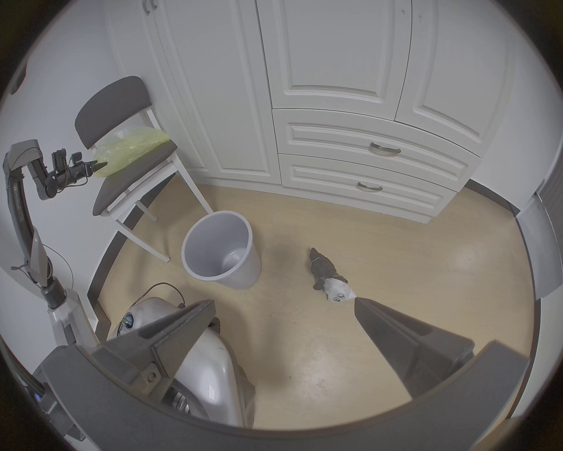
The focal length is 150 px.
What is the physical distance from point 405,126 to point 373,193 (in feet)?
1.02

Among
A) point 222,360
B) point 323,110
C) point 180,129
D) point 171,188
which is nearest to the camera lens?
point 222,360

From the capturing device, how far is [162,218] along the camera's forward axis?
0.83 metres

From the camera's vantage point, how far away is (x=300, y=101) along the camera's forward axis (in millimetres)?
393

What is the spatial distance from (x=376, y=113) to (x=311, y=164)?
1.018 ft

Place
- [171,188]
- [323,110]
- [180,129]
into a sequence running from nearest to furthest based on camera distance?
1. [323,110]
2. [180,129]
3. [171,188]

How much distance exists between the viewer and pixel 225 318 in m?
0.51

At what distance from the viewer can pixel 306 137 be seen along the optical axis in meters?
0.49

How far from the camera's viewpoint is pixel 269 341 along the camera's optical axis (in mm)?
454

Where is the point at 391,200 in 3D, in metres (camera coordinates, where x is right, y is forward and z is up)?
(0.503, 0.590, 0.116)

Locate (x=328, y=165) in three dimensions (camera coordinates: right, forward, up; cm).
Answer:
(19.0, 56.6, 24.6)

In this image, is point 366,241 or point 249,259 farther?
point 366,241

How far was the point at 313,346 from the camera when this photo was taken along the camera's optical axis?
43.0cm

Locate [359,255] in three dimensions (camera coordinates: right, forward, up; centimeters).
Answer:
(33.6, 59.5, -12.1)

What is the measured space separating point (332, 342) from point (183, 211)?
101.8 cm

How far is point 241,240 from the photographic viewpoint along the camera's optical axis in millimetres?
591

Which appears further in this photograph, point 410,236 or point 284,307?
point 410,236

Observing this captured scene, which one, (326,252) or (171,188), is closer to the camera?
(326,252)

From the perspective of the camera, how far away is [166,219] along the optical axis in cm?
82.6

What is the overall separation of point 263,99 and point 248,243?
47.4 cm

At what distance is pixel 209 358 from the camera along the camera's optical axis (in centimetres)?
24.7

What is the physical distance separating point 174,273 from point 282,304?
539mm

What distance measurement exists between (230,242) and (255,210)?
246 mm
